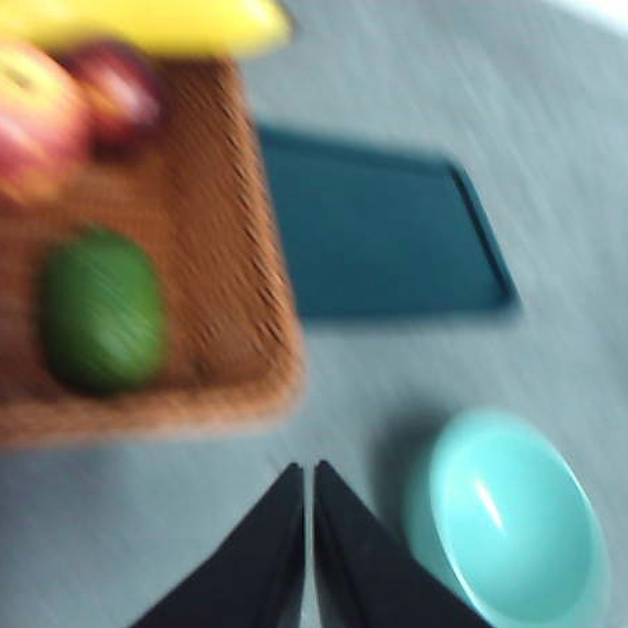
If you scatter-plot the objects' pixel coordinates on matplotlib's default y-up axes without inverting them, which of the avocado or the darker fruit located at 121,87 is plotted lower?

the darker fruit

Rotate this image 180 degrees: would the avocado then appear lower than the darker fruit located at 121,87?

no

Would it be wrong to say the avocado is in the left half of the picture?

no

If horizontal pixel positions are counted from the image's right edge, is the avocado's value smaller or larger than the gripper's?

larger

